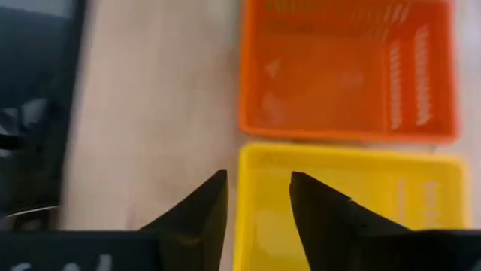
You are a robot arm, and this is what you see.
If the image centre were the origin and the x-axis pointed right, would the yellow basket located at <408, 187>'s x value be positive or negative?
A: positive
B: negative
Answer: A
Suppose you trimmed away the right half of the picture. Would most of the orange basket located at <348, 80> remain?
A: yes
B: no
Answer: B
